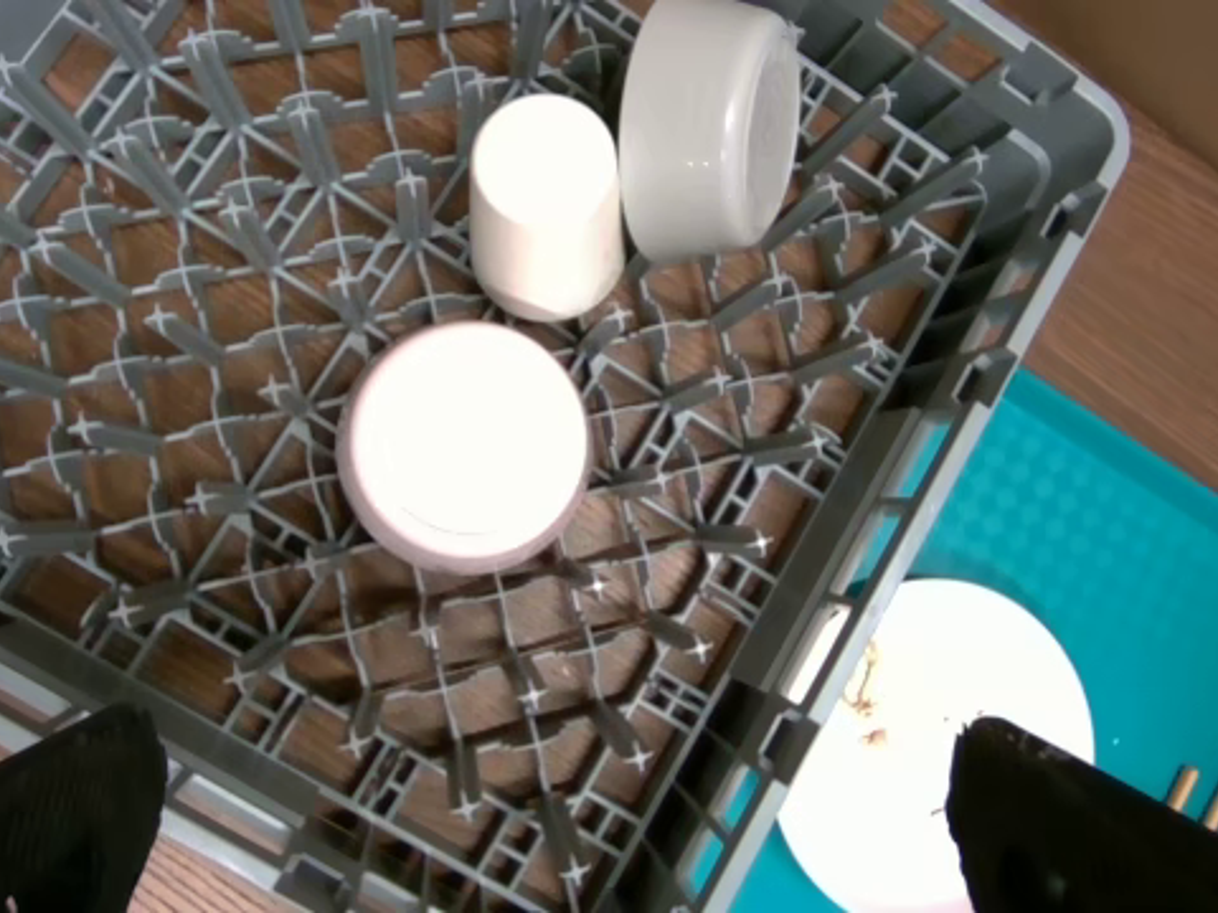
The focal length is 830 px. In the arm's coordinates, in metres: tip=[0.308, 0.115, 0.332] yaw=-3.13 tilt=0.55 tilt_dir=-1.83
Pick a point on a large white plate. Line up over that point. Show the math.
Large white plate: pixel (968, 660)
Going straight down, the gripper lands at: (458, 581)
Error right in the image ≈ 0.284 m
Error up in the image ≈ -0.049 m
Image right, in the arm's axes = (cos(yaw), sin(yaw)) = (cos(-3.13), sin(-3.13)) = (-1.000, -0.012)
Image up, in the arm's axes = (-sin(yaw), cos(yaw)) = (0.012, -1.000)
Move = error right × image right + error up × image up = 0.284 × (-1.000, -0.012) + (-0.049) × (0.012, -1.000) = (-0.285, 0.046) m
Goal = tip + move = (0.308, 0.115) + (-0.285, 0.046) = (0.023, 0.161) m
Length of the move = √((-0.285)² + 0.046²) = 0.289 m
Lined up before moving (within 0.02 m)? 0.289 ≥ 0.02, so no
